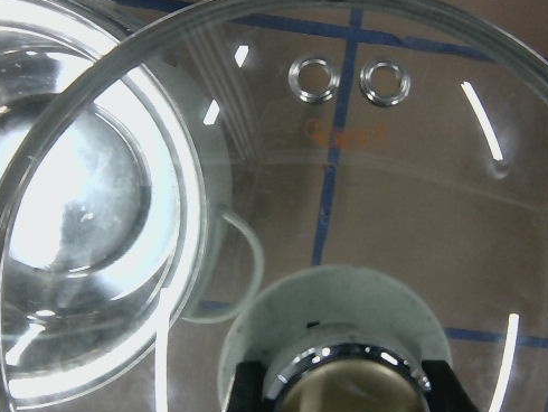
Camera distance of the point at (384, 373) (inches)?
5.1 in.

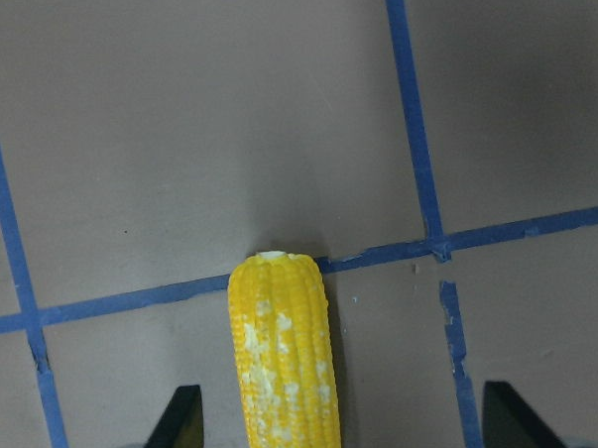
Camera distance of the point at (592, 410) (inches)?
10.2 in.

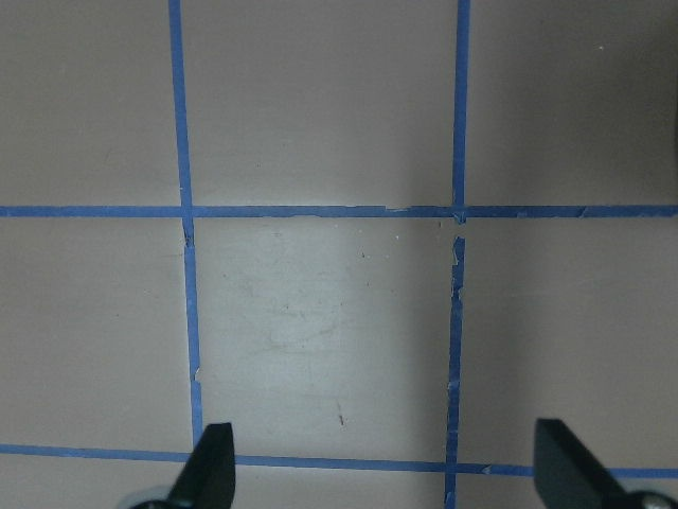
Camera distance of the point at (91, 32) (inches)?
16.5 in.

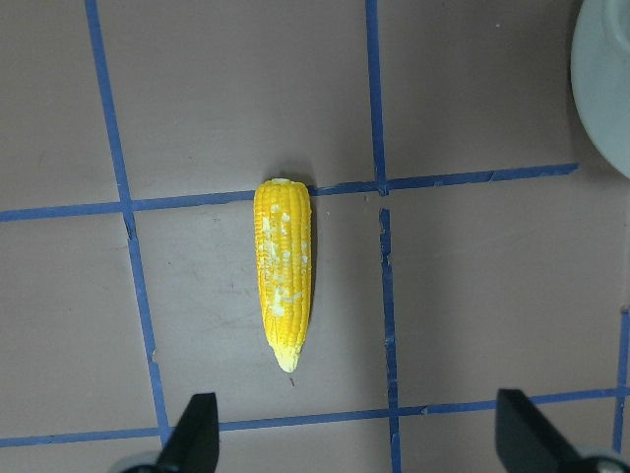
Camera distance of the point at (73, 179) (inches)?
15.7 in.

